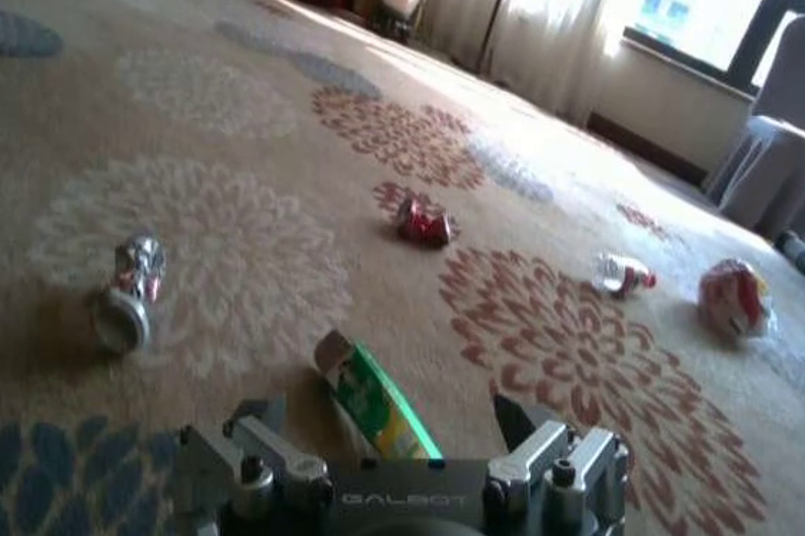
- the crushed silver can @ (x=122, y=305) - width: 5.3 centimetres
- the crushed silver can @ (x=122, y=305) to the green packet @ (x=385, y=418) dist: 28.2 centimetres
